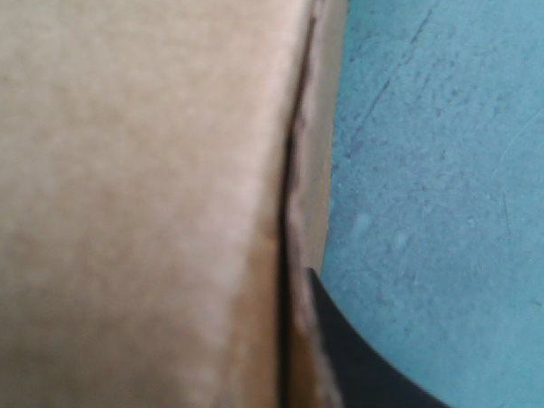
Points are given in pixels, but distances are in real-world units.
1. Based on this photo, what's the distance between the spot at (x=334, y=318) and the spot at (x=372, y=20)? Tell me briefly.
I'd say 222 mm.
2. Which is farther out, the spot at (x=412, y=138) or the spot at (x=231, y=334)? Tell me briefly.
The spot at (x=412, y=138) is deeper.
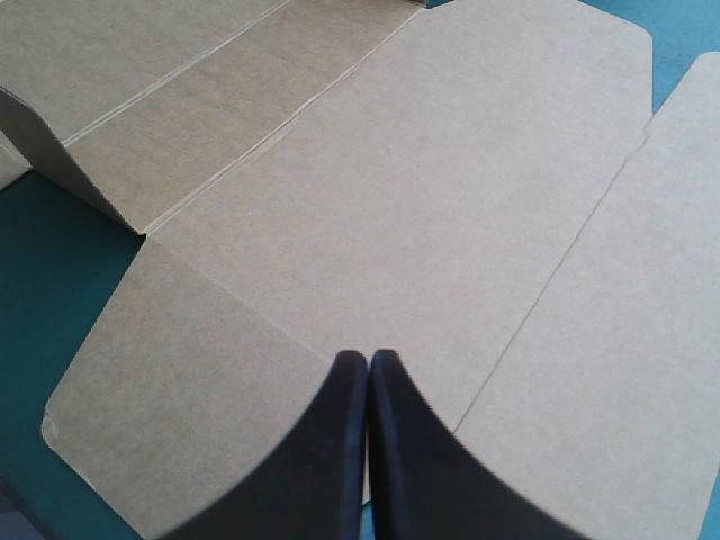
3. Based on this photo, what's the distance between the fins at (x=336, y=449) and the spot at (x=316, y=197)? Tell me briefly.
I'd say 250 mm.
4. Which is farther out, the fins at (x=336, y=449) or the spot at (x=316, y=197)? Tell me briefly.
The spot at (x=316, y=197) is deeper.
